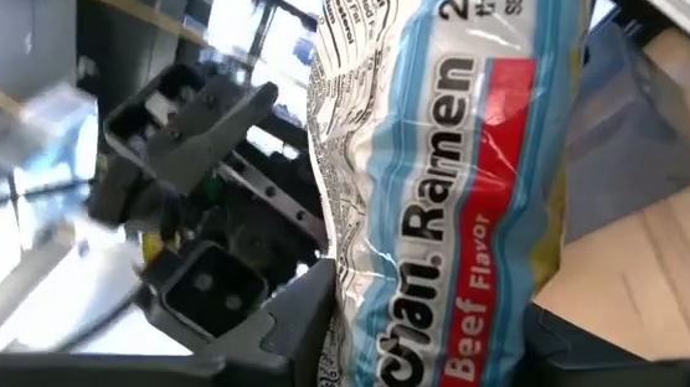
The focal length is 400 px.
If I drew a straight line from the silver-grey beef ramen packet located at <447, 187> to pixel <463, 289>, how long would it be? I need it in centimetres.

1.7 cm.

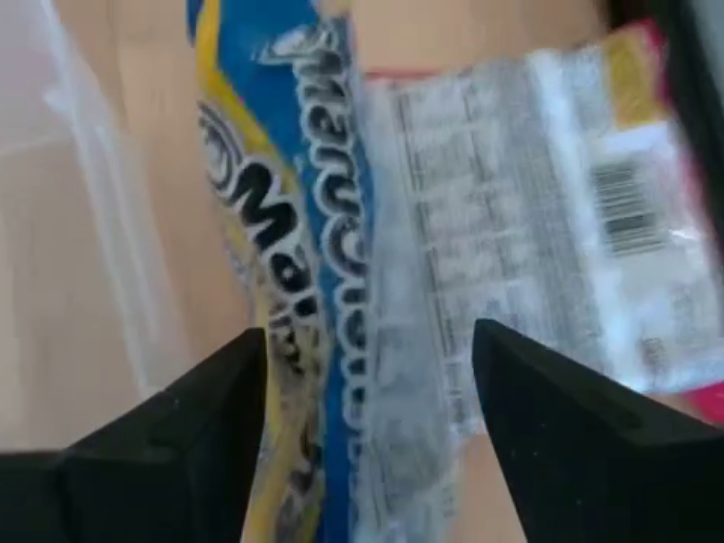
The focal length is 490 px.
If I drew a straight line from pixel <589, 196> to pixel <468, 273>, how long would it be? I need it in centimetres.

4.2 cm.

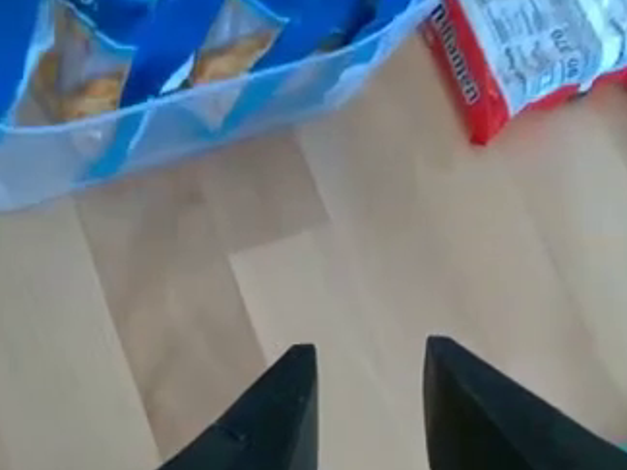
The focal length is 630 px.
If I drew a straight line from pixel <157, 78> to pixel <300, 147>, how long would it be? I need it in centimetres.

7.6 cm.

